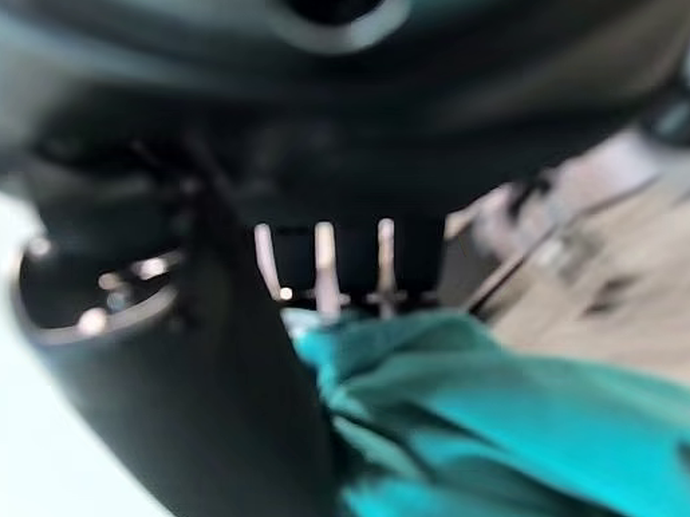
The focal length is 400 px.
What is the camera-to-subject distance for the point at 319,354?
119mm

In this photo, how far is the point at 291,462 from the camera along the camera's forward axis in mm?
74

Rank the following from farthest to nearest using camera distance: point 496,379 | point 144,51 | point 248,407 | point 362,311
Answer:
point 362,311, point 496,379, point 248,407, point 144,51

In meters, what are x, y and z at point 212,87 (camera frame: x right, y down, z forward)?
(-0.016, -0.021, 0.051)

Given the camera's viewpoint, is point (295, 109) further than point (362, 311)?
No

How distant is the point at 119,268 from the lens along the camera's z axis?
0.063 metres

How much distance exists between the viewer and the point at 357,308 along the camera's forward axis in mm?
136

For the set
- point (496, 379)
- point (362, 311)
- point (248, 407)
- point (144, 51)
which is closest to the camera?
point (144, 51)

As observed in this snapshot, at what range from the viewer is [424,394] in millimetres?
94

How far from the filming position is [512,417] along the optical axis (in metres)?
0.085

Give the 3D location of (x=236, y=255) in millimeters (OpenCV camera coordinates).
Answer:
(-17, 0, 63)

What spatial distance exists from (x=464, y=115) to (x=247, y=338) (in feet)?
0.149

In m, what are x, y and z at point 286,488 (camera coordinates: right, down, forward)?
(-0.012, 0.048, 0.080)

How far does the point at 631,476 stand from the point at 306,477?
2.49 inches

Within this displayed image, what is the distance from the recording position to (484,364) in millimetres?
104

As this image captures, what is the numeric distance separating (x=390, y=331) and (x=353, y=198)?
0.200 feet

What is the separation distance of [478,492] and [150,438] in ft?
0.210

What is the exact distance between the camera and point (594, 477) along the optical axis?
0.077 metres

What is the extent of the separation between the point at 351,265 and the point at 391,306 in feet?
0.066

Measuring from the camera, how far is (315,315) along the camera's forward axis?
0.136 metres

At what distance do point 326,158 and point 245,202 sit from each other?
0.063 ft

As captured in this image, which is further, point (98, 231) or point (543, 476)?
point (543, 476)
